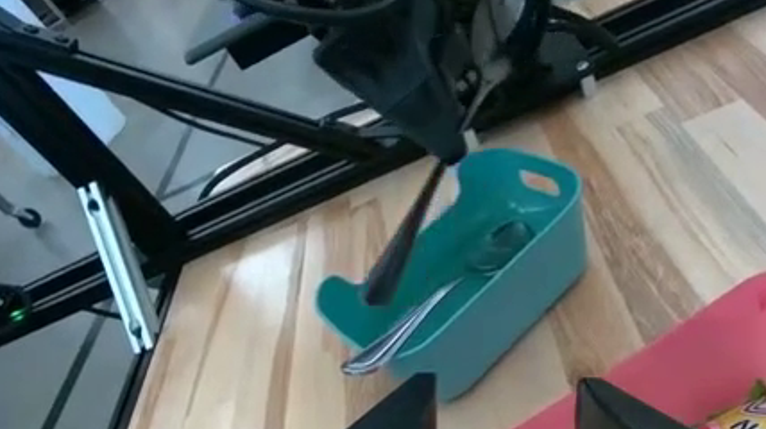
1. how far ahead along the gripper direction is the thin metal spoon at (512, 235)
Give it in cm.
26.9
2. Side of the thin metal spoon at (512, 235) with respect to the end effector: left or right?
right
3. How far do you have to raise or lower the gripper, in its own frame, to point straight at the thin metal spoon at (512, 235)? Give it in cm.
down by 3.6
